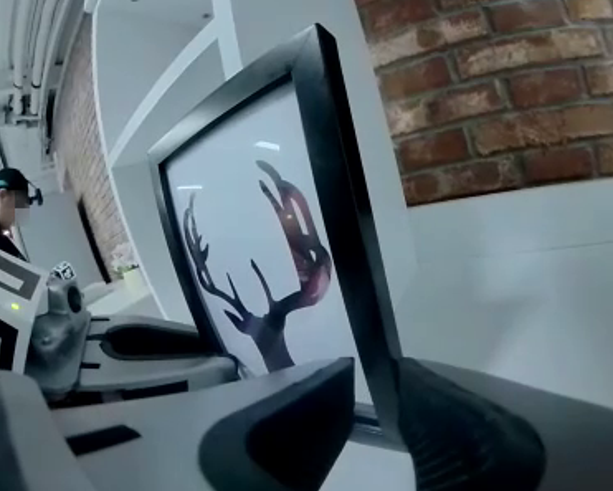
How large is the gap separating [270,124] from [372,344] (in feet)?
0.351

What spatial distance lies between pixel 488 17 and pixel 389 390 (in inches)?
18.19

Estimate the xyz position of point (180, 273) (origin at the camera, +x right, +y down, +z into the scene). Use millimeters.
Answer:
(-90, 20, 179)

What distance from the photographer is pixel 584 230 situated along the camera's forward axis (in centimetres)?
17.8

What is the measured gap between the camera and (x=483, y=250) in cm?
26.6

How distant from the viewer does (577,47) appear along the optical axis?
15.2 centimetres

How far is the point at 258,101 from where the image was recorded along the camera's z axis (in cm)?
10.1

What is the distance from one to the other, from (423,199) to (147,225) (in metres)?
0.404

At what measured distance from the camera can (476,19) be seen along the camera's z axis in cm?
22.3

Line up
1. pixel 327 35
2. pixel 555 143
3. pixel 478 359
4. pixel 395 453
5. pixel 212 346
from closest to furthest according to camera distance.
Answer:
pixel 327 35
pixel 395 453
pixel 478 359
pixel 212 346
pixel 555 143

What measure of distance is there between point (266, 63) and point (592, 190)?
0.348m

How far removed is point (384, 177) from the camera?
0.829ft

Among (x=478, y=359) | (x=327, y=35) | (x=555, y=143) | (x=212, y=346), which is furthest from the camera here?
(x=555, y=143)

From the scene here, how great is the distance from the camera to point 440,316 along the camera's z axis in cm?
20.0

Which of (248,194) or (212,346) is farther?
(212,346)

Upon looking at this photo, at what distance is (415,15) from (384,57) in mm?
83

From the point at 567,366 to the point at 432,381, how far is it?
0.115m

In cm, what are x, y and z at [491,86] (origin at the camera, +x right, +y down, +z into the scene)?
(24.9, -23.1, 25.0)

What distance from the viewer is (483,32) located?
226 mm

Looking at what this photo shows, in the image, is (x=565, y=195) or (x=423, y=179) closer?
(x=565, y=195)

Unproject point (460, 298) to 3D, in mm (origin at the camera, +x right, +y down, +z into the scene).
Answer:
(148, 54, 211)

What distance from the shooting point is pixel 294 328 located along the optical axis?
128mm

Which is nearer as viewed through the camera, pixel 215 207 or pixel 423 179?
pixel 215 207
